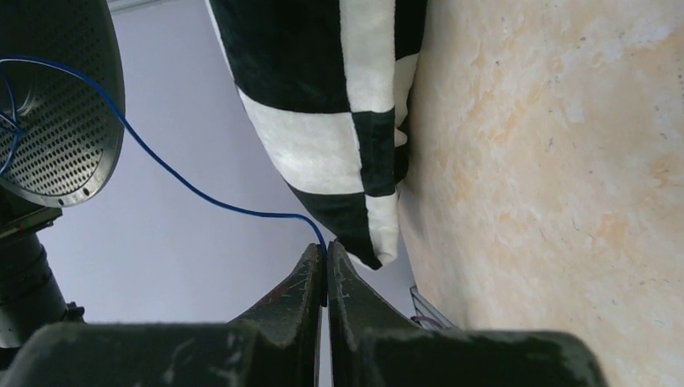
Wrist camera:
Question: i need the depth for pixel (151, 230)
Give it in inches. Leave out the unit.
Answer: 30.3

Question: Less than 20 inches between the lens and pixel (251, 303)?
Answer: No.

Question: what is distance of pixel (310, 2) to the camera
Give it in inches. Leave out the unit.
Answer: 11.6

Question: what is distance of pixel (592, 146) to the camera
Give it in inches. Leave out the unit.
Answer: 7.9

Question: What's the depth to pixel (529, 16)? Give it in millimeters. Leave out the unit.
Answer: 220

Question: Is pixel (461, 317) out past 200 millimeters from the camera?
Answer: Yes.

